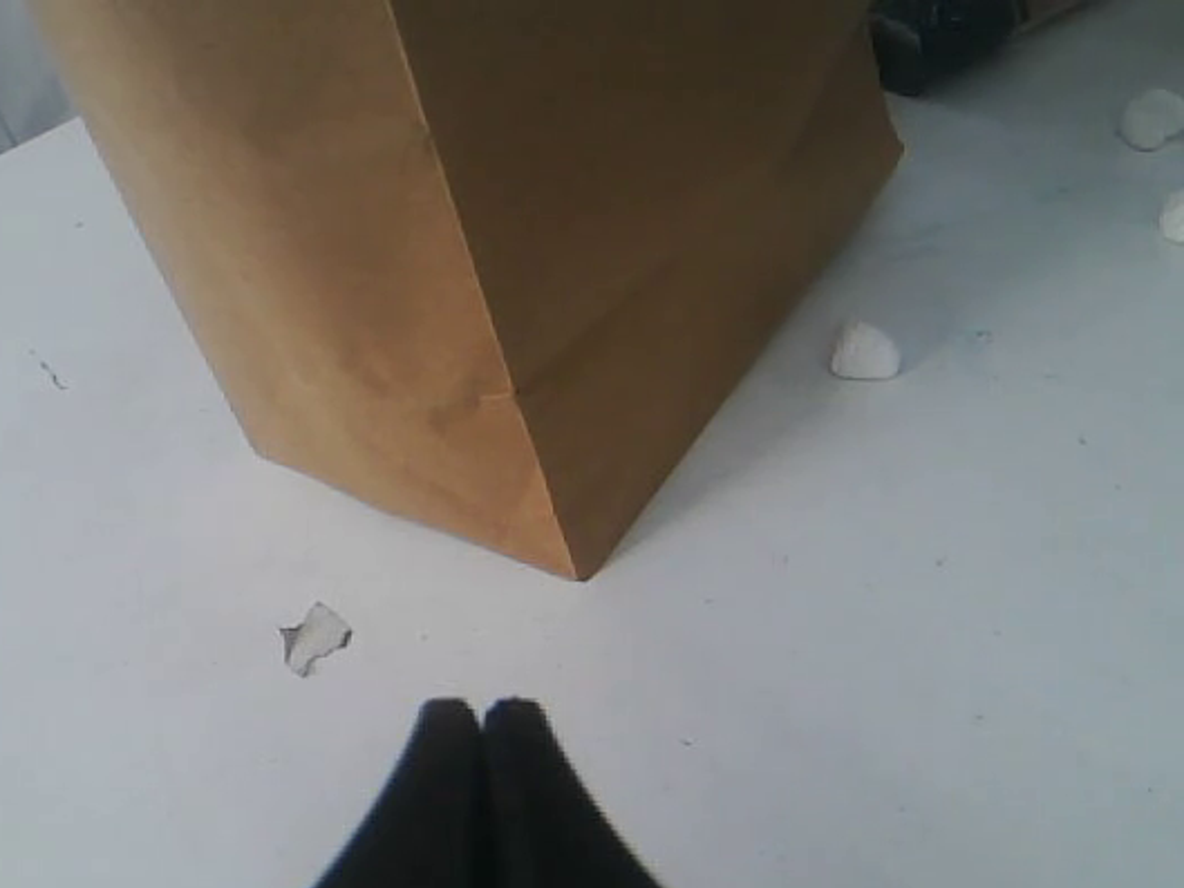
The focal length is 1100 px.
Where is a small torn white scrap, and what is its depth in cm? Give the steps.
Pixel: (316, 636)
Opposite edges: (282, 661), (339, 617)
Span in the image = √((339 − 282)² + (661 − 617)²) = 72 px
Physical span ≈ 2.1 cm
Distance from the camera = focal length × physical span / span in the image = 1100 × 2.1 / 72 = 32.1 cm
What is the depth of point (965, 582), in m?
0.28
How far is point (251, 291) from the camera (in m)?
0.30
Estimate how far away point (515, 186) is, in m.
0.24
